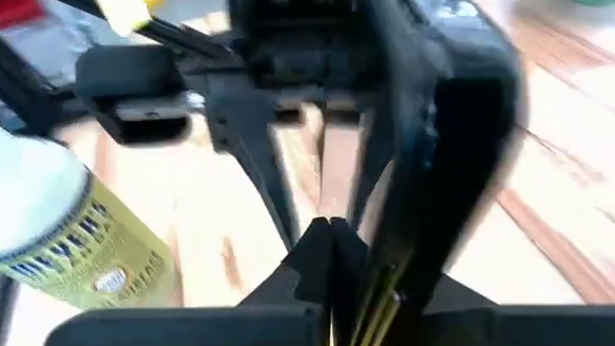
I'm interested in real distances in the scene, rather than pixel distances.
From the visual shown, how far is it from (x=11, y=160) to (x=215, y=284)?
0.153 meters

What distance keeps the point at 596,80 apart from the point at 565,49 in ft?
0.185

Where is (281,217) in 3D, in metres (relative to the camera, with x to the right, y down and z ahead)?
(-0.012, 0.020, 0.152)

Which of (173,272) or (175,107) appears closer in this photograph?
(175,107)

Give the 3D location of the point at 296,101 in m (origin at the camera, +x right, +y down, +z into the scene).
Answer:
(-0.005, -0.035, 0.166)

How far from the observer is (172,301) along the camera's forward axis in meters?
0.260

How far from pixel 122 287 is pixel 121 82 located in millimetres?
140

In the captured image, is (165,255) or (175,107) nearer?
(175,107)

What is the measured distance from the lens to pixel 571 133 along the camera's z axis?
28.6 centimetres

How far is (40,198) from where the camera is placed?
0.559 feet

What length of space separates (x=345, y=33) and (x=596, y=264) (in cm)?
22.2

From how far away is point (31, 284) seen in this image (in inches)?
7.06

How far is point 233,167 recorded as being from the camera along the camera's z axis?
33.7 centimetres

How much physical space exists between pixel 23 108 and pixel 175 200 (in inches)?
9.59

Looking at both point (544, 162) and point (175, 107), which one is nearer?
point (175, 107)

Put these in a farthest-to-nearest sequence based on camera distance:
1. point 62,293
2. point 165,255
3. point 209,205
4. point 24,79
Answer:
1. point 24,79
2. point 209,205
3. point 165,255
4. point 62,293

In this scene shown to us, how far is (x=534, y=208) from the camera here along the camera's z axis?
0.824 feet

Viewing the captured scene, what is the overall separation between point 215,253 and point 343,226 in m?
0.210

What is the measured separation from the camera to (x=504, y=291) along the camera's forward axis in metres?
0.219

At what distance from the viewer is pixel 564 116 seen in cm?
29.9

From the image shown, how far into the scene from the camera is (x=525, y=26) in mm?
390

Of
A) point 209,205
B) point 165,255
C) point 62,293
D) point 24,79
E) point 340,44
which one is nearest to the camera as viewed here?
point 340,44

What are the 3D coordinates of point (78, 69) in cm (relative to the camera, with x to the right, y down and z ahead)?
(-9.5, -4.3, 14.3)
